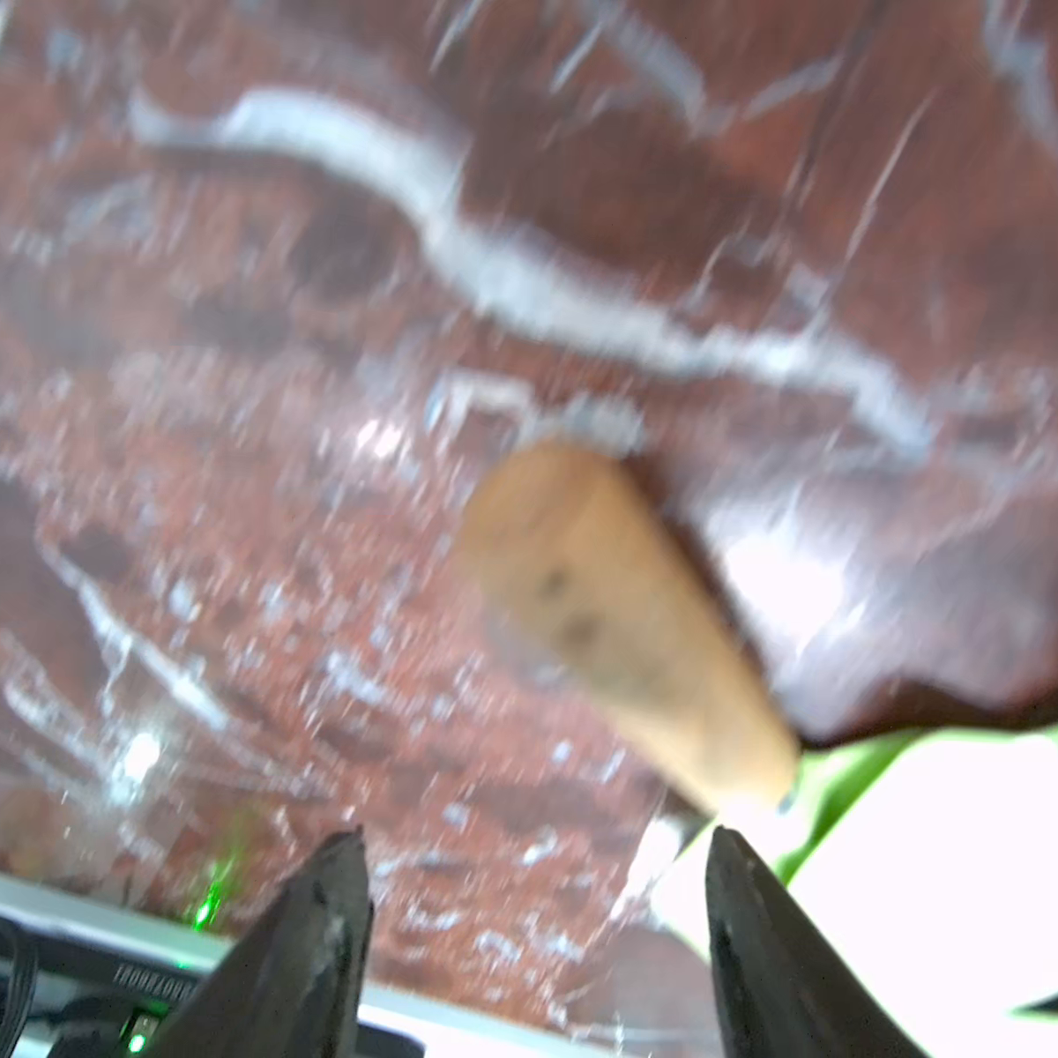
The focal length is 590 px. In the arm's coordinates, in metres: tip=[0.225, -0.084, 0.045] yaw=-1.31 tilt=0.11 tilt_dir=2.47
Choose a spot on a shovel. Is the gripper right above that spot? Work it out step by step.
Shovel: at (985, 861)
Spot straight below the gripper: (548, 679)
Gap right in the picture ~ 0.097 m
Gap up in the picture ~ -0.035 m
Picture right, in the arm's axes = (cos(yaw), sin(yaw)) = (cos(-1.31), sin(-1.31)) = (0.258, -0.966)
Picture up, in the arm's axes = (-sin(yaw), cos(yaw)) = (0.966, 0.258)
Move = gap right * picture right + gap up * picture up = 0.097 * (0.258, -0.966) + (-0.035) * (0.966, 0.258) = (-0.009, -0.103) m
New position = tip + move = (0.225, -0.084) + (-0.009, -0.103) = (0.216, -0.187) m
Length of the move = sqrt((-0.009)**2 + (-0.103)**2) = 0.103 m
Lined up (within 0.02 m)? 0.103 >= 0.02, so no
